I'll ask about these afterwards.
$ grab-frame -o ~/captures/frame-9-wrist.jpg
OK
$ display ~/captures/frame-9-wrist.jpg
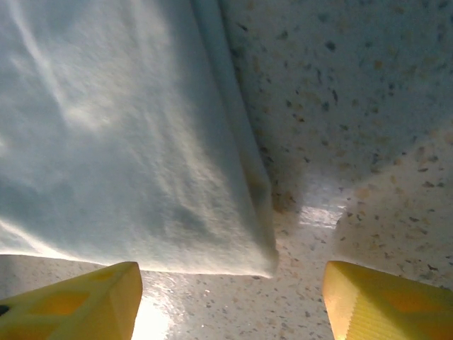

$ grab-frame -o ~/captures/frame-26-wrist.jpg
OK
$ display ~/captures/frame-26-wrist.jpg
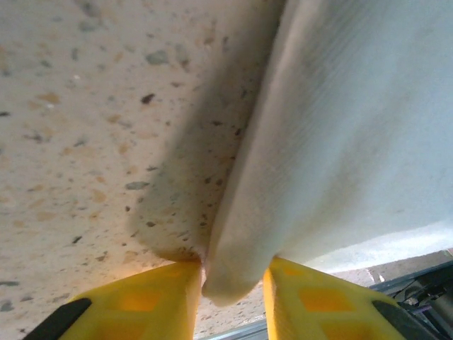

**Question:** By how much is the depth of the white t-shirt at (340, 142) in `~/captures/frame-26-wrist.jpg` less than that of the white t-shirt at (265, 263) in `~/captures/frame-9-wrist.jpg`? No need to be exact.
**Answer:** 38 mm

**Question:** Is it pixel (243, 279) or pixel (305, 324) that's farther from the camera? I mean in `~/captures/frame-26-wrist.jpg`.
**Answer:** Pixel (243, 279)

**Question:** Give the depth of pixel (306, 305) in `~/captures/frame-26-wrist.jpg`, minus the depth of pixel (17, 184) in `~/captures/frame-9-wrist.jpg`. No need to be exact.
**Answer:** -95 mm

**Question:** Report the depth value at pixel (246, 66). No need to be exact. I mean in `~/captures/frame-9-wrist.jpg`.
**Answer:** 86 mm

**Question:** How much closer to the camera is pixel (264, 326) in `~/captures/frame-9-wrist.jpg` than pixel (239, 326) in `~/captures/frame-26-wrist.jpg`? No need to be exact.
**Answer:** 22 mm

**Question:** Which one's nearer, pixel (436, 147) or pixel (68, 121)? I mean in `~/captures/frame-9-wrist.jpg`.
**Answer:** Pixel (436, 147)

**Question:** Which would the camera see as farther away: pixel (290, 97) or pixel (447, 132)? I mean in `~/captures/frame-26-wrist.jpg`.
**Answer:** Pixel (447, 132)

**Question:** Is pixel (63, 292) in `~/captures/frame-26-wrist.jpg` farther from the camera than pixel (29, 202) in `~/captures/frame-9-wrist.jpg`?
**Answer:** No

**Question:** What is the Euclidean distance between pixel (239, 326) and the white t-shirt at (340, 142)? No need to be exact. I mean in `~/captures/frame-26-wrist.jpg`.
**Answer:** 133 mm

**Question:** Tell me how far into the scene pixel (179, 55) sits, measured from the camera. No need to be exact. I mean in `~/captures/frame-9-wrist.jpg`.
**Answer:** 90 mm

